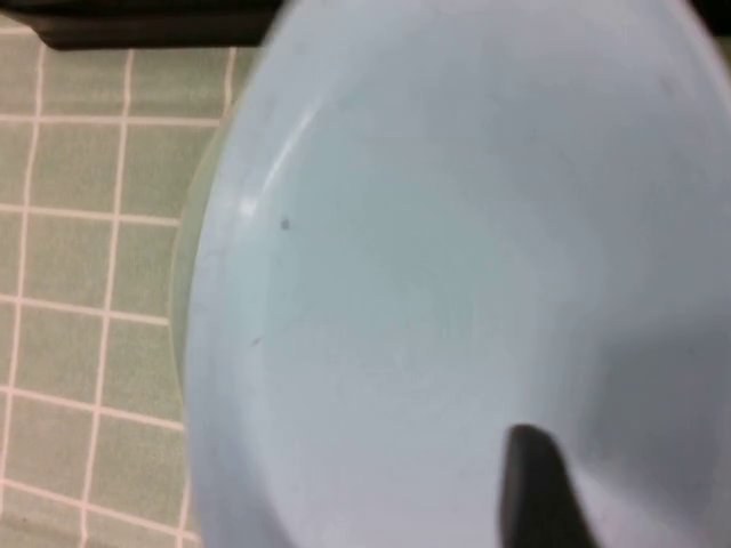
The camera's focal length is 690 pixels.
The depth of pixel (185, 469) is 0.279 m.
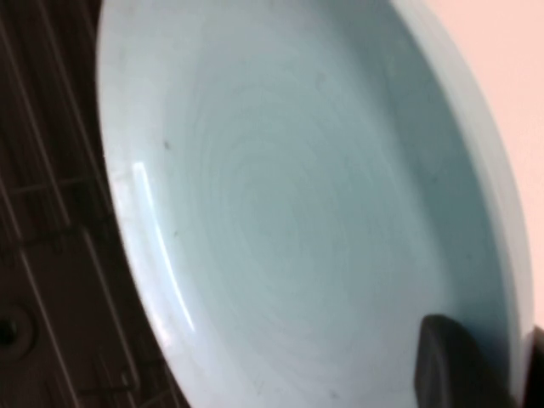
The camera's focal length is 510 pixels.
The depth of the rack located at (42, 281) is 0.340 m.
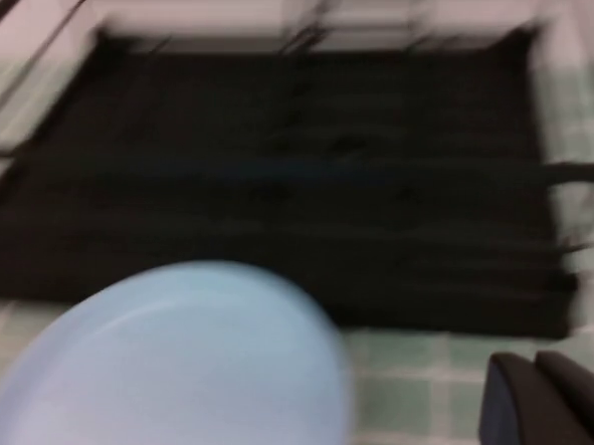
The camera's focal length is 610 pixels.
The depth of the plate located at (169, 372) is 0.348 m.
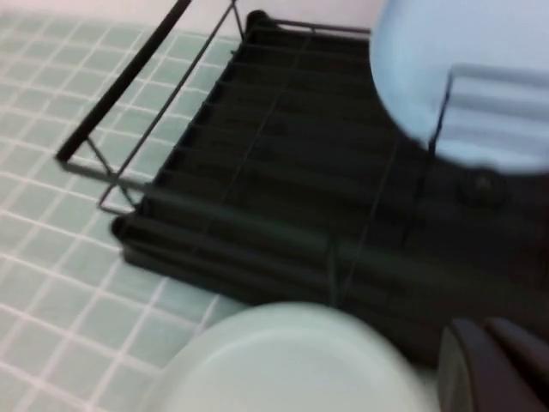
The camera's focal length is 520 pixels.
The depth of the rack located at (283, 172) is 0.478 m.
